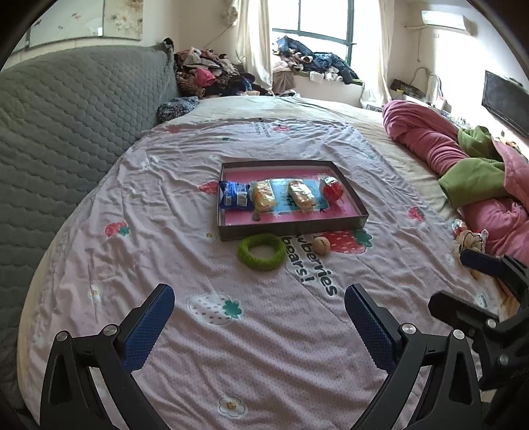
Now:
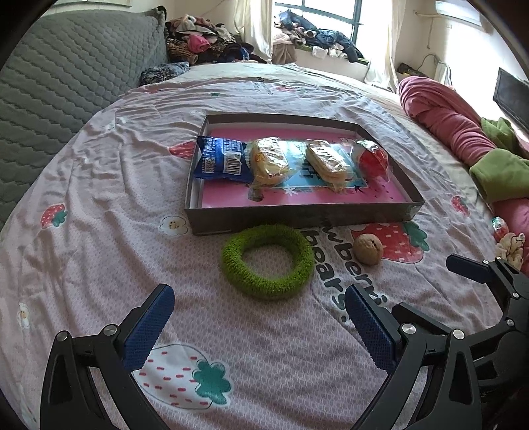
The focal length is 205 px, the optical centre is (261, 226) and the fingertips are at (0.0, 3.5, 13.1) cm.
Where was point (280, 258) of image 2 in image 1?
[268, 250]
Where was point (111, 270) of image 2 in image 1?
[174, 259]
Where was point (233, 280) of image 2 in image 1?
[244, 261]
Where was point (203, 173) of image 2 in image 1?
[225, 206]
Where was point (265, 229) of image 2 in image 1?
[260, 236]
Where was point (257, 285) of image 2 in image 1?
[255, 261]
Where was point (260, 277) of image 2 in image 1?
[257, 258]
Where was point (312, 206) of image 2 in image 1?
[289, 223]
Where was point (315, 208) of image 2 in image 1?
[291, 223]
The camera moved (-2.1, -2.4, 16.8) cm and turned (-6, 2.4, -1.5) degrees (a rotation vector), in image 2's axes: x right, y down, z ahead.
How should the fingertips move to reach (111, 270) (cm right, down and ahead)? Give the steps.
In image 1: (174, 259)
Lens distortion: too large to triangulate
Depth ~ 15.7 cm
Right of the camera ~ -14.6 cm
Down from the camera ~ 4.2 cm
From the fingertips = (right, down, depth) - fingertips = (-14.6, 4.2, 15.7) - (0.0, 3.5, 13.1) = (-14.6, 0.7, 2.6) cm
Between the fingers? no
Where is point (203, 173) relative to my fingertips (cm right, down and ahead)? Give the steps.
In image 1: (225, 206)
Lens distortion: too large to triangulate
Depth ~ 22.5 cm
Right of the camera ~ -6.7 cm
Down from the camera ~ -6.1 cm
From the fingertips = (right, down, depth) - fingertips = (-6.7, -6.1, 22.5) - (0.0, 3.5, 13.1) = (-6.7, -9.6, 9.4) cm
Between the fingers? no
